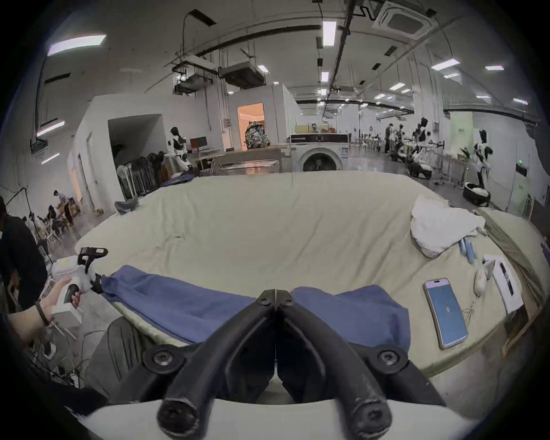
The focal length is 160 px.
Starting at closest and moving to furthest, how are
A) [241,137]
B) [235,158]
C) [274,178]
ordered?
1. [274,178]
2. [235,158]
3. [241,137]

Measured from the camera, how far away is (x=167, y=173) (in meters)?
4.21

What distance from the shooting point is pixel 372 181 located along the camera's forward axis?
0.80 metres

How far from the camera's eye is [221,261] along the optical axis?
37.0cm

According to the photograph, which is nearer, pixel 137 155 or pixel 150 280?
pixel 150 280

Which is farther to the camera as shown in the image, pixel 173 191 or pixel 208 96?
pixel 208 96

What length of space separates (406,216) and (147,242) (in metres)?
0.92

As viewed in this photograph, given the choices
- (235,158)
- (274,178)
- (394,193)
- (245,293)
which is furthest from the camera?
(235,158)

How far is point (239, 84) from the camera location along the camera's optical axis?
4.53 metres

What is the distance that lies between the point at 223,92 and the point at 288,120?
295.5 centimetres

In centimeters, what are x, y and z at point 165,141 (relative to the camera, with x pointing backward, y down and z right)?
(-399.3, -248.1, -347.1)

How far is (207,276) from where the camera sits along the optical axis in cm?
33.1

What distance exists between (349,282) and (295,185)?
0.62m

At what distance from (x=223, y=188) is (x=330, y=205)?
610 mm

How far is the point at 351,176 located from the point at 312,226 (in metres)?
0.64

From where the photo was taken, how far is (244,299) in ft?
0.88

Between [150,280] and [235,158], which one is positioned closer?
[150,280]

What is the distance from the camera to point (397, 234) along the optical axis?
37.5cm

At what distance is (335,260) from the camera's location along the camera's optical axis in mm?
338

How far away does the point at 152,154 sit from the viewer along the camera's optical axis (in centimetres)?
380.1

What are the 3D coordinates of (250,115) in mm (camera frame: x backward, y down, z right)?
(-5714, -4244, -998)

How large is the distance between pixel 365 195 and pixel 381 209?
0.13 meters

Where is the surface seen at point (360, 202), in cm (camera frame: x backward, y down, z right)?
(-57.5, -6.9, 33.1)
